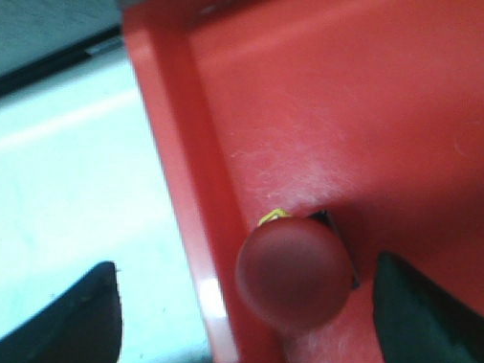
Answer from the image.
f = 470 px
Before the grasp: does the red button fit within a 2 centimetres grip aperture? no
Please compare the red tray and the red button and say which is nearer to the camera. the red button
